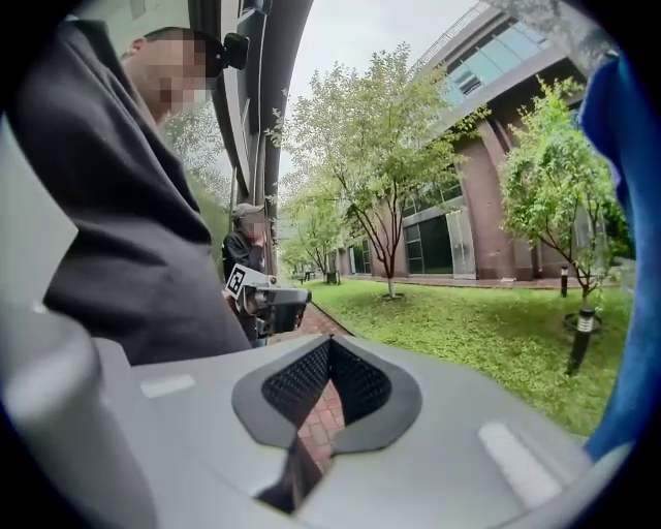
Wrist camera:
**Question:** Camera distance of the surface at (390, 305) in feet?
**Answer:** Estimated at 10.9ft.

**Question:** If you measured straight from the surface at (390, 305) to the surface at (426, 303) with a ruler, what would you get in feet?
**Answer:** ~2.5ft

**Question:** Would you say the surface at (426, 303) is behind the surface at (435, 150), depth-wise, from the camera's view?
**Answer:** Yes.

